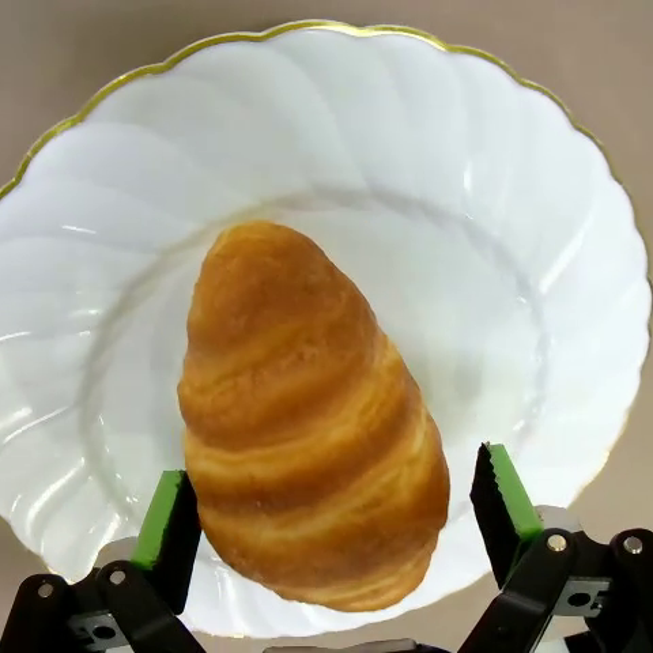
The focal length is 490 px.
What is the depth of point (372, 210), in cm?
11.1
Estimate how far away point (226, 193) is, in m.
0.103
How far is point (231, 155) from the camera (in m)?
0.098
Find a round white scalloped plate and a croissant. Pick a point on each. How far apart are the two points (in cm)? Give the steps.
Round white scalloped plate: pixel (471, 204), depth ≈ 11.2 cm
Croissant: pixel (308, 423), depth ≈ 10.3 cm
Gap across the image ≈ 6.4 cm
Depth gap = 11.2 - 10.3 = 0.9 cm
Total distance = √(gap across the image² + depth gap²) = √(6.4² + 0.9²) = 6.5 cm
